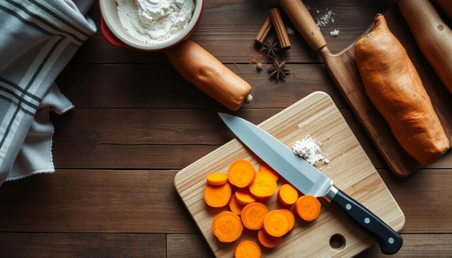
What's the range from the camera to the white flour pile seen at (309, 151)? 72.5 centimeters
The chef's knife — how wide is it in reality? 3.8 centimeters
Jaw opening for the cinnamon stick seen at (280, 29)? 1.5 centimeters
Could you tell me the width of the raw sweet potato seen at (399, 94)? 7.2 centimeters
